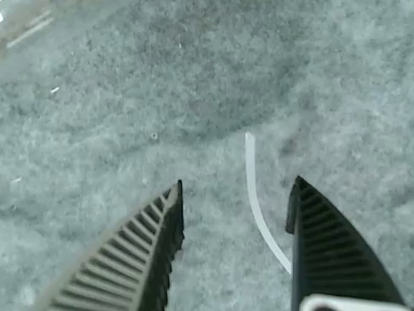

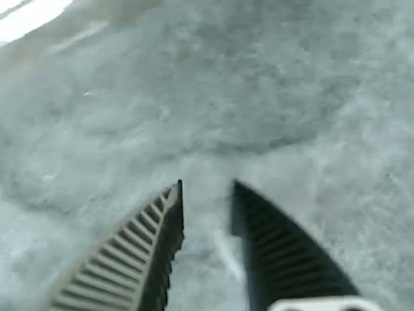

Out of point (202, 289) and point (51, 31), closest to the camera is point (51, 31).
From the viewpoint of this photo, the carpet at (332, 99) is 14 centimetres away.
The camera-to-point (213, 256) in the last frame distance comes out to 16 centimetres.
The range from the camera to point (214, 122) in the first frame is 15 centimetres.
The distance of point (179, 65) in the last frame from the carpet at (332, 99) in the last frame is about 6 centimetres.
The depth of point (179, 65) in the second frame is 13 centimetres.
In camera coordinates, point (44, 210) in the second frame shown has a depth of 15 centimetres.
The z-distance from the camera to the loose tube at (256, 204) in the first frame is 16 centimetres.
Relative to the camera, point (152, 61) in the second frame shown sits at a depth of 13 centimetres.
